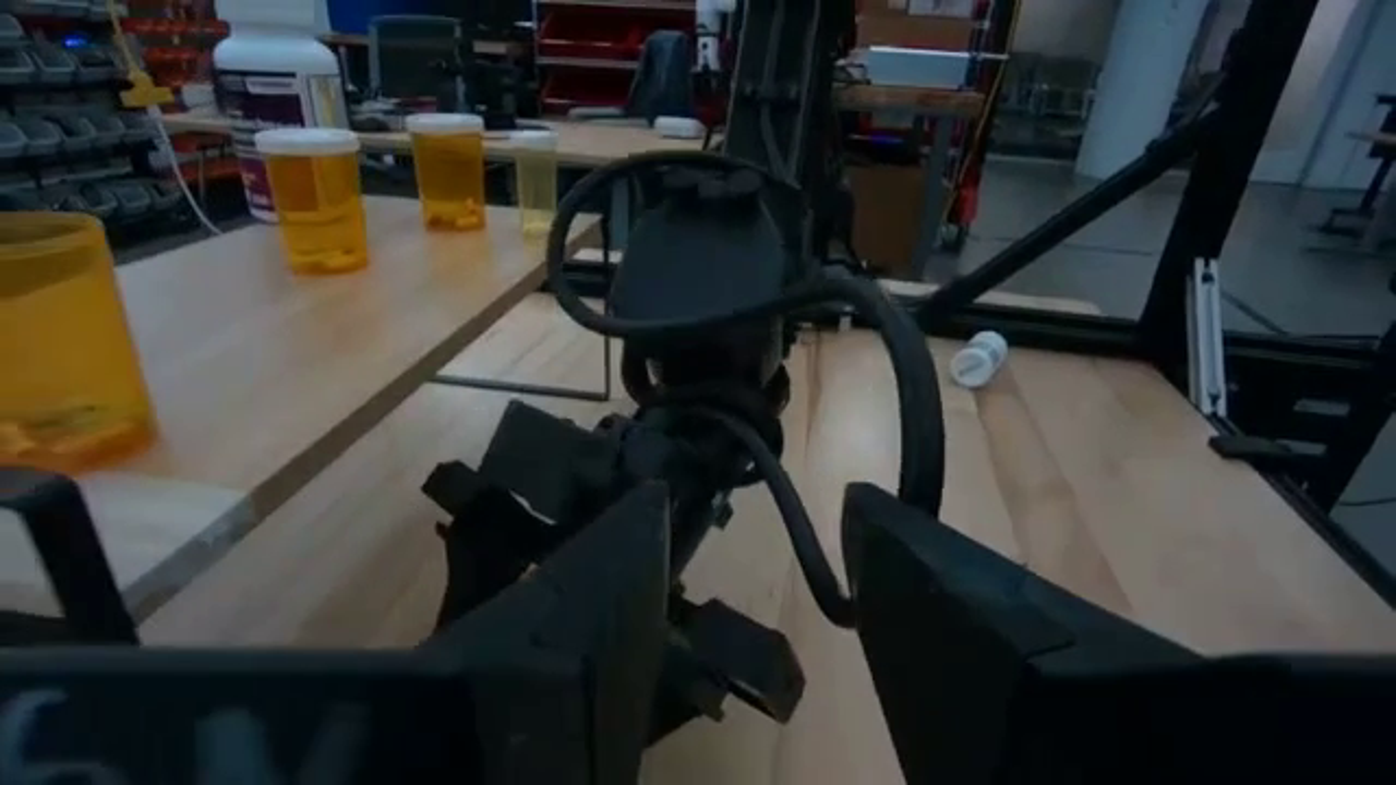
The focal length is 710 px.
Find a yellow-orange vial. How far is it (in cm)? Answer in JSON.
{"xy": [313, 153], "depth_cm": 33.2}
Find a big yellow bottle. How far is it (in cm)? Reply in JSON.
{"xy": [75, 400], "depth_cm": 19.5}
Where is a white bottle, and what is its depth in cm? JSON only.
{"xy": [278, 83], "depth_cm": 40.1}
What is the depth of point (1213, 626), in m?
0.380
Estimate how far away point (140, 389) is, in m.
0.210
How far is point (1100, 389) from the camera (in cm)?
65.3
